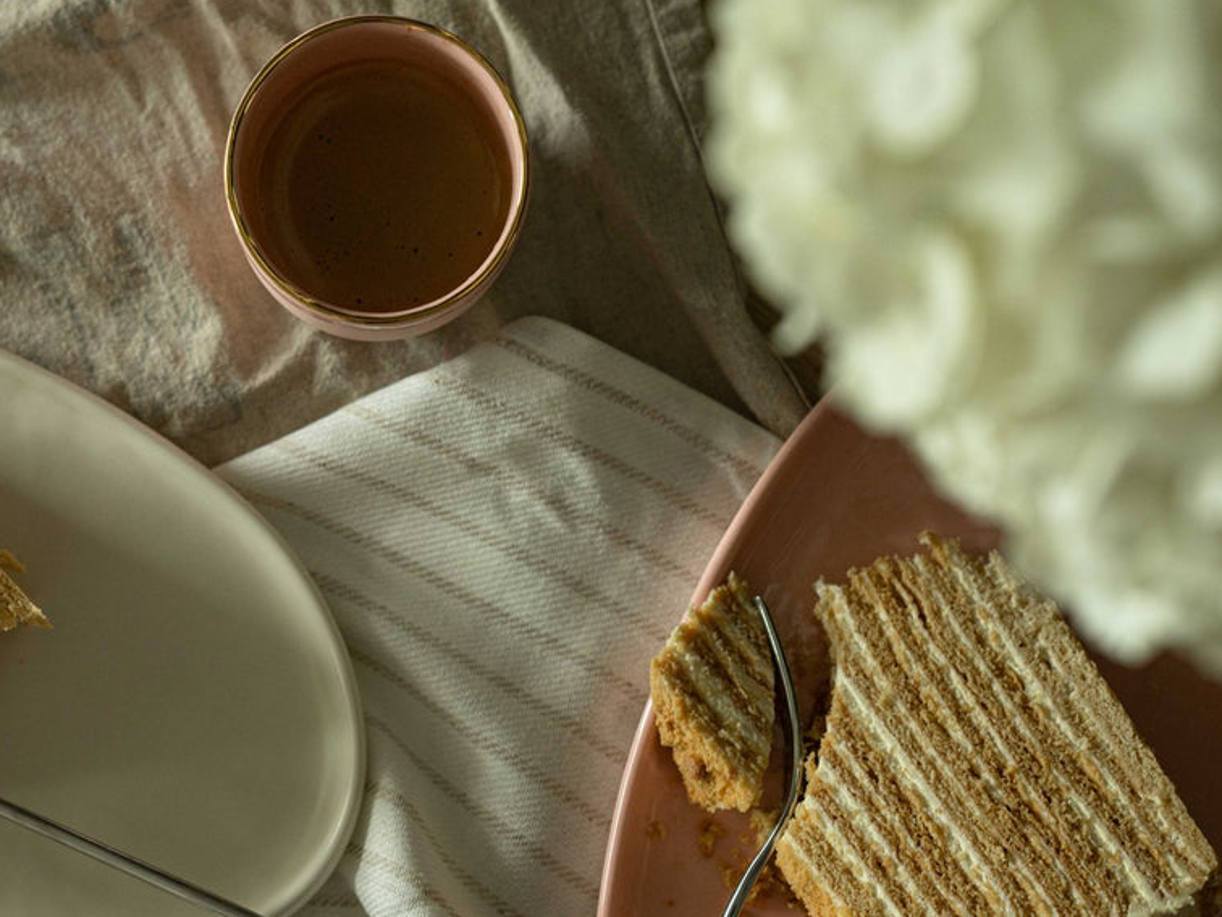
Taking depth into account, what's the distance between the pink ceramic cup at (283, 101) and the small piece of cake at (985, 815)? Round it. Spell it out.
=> Twenty-one centimetres
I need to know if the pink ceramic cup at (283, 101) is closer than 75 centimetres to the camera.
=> Yes
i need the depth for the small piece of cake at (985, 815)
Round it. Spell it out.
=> Forty-three centimetres
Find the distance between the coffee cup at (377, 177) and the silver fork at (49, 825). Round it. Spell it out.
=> Sixteen centimetres
